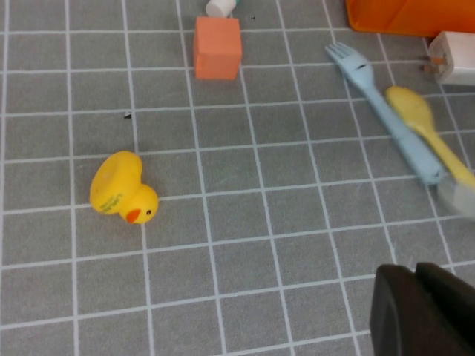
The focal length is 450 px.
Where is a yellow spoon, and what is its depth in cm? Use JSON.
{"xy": [411, 107], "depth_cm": 41.6}
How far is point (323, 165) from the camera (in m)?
0.388
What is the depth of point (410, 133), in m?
0.413
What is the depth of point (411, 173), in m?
0.400
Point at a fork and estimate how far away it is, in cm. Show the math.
Position in the image: (357, 70)
Edge pixels: (337, 42), (438, 181)
Apparent size = sqrt((438 - 337)^2 + (181 - 42)^2) = 172 px
Actual size ≈ 16.3 cm
Distance = focal length * actual size / apparent size = 450 * 16.3 / 172 = 42.6 cm
